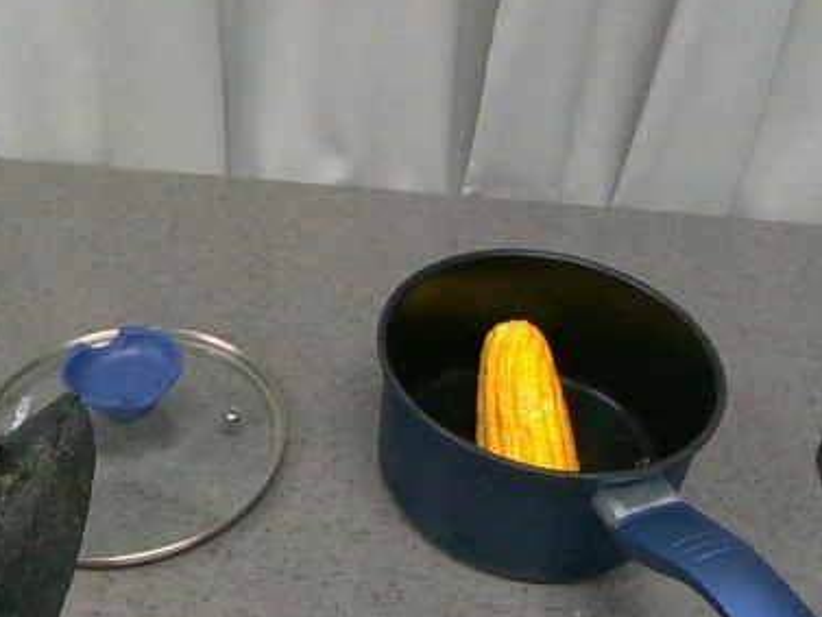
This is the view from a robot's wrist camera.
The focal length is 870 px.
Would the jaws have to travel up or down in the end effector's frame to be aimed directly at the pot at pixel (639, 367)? Down.
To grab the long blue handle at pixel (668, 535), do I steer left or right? Right.
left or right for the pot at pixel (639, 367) Right.
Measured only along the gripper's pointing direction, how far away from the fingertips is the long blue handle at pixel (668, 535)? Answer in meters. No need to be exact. About 0.16 m.
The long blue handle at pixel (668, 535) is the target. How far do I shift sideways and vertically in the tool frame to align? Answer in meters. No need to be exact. Right by 0.11 m; down by 0.19 m.
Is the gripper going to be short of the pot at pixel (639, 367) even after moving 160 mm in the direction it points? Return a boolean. True
